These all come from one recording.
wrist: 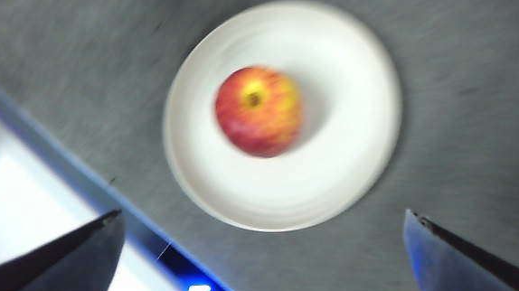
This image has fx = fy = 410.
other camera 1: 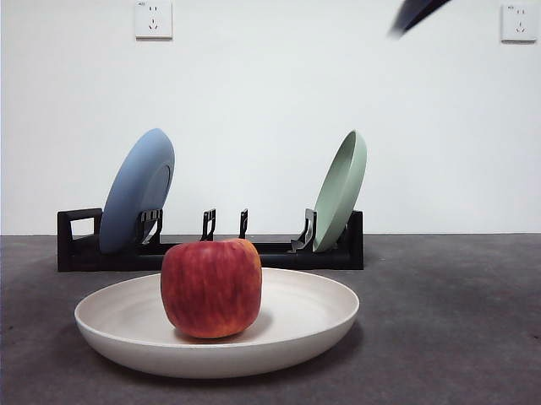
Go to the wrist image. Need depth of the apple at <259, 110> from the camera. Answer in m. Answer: The apple at <259, 110> sits 0.301 m from the camera.
